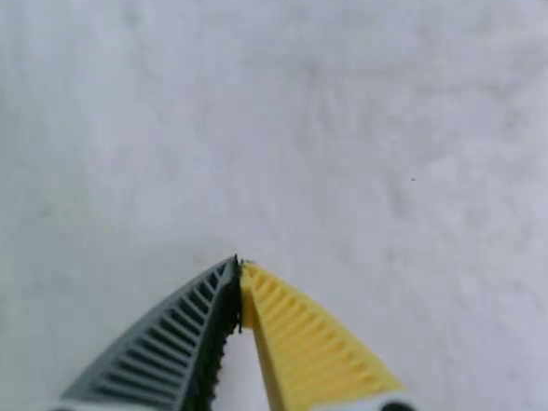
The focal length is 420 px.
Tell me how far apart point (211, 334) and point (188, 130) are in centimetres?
7.7

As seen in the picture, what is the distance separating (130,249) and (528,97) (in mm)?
149

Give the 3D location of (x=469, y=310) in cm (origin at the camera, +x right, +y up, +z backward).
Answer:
(6.5, -3.5, -14.1)

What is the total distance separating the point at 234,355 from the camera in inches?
5.49

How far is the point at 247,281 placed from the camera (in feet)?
0.394

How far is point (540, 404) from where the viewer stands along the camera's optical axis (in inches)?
5.36

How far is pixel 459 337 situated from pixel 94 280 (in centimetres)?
12.4

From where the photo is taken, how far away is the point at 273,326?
0.341ft

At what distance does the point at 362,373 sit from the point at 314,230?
0.062 metres

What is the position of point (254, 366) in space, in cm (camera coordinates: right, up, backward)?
(-0.6, -5.3, -13.9)

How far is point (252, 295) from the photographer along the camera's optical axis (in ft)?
0.381

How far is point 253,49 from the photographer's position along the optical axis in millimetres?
154

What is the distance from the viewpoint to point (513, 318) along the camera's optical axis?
0.140 metres

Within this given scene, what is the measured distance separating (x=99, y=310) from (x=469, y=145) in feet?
0.457

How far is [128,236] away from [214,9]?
8.9 centimetres

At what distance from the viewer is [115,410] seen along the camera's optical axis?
75 millimetres

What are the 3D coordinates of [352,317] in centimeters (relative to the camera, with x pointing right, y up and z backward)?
(2.6, -3.7, -14.1)

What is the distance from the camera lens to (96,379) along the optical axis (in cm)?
8.4
